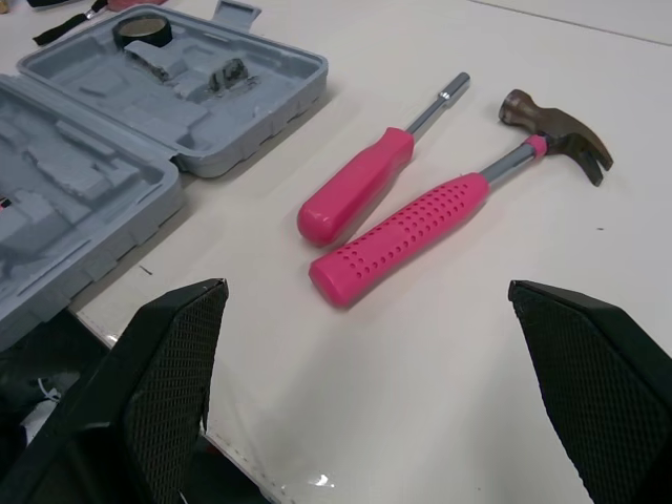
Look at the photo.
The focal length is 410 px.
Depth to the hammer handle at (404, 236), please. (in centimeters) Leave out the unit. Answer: 18.1
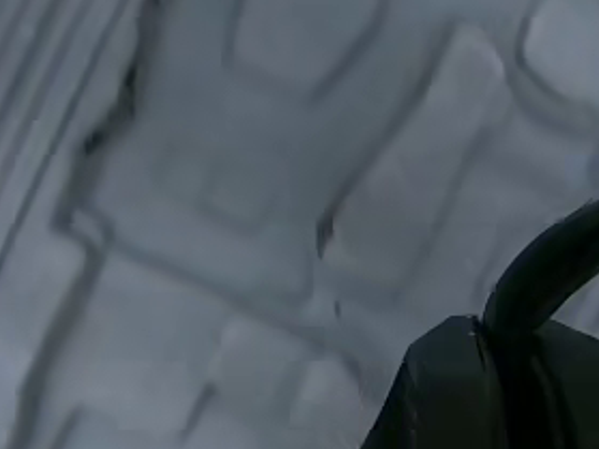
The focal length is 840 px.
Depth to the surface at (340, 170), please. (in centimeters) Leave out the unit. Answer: 17.7
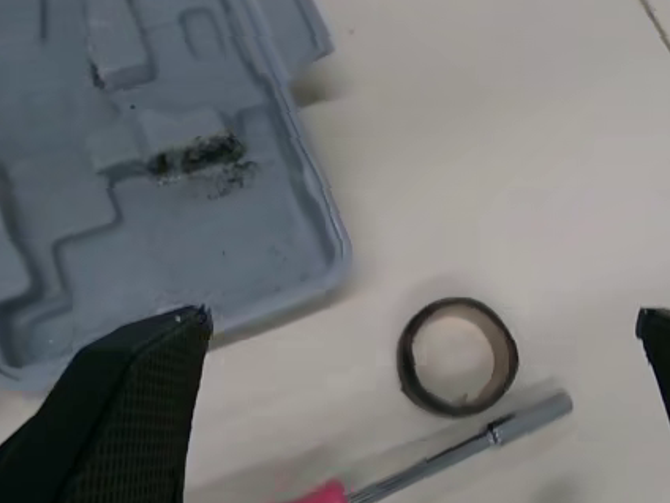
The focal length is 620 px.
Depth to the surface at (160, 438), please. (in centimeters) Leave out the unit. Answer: 8.0
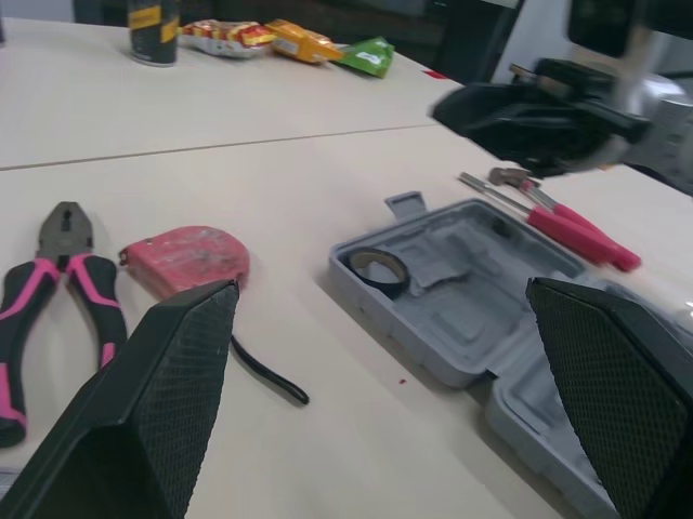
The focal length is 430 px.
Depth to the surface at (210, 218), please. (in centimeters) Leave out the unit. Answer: 29.9
